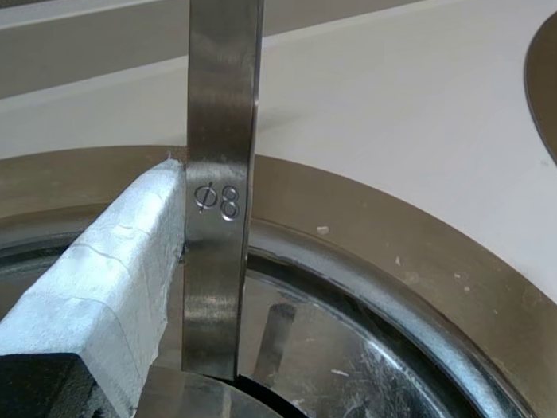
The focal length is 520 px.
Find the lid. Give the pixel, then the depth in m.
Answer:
[350,394], 0.133 m

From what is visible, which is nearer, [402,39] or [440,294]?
[440,294]

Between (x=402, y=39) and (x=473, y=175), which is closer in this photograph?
(x=473, y=175)

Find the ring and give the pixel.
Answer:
(471,273)

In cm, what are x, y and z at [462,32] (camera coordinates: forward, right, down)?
(26.0, 9.6, -9.3)

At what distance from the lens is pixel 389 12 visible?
0.27m

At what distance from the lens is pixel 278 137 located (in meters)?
0.21

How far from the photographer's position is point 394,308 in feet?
0.48

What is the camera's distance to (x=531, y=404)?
0.13 meters

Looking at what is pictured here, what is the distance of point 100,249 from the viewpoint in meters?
0.10

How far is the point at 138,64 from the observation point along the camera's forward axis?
9.29 inches

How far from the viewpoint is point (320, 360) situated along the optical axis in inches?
5.51

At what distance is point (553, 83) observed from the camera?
23.0 cm

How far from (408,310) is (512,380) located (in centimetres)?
3.3

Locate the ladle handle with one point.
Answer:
(220, 154)

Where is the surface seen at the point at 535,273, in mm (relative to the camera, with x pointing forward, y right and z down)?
(162, 85, 21)

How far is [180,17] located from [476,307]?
6.76 inches

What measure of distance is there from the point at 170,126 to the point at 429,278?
0.387ft

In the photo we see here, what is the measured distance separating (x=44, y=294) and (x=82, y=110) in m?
0.14

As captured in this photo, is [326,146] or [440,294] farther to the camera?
[326,146]
